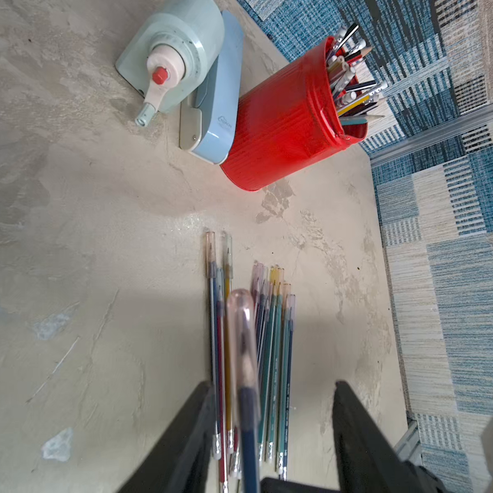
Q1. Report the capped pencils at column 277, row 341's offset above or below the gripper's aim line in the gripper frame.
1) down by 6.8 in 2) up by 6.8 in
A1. 1

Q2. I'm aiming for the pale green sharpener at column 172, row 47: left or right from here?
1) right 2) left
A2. 2

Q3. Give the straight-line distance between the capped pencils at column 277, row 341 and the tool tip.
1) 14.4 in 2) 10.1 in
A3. 2

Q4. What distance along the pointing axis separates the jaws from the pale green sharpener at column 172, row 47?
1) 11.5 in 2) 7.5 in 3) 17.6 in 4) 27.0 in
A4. 2

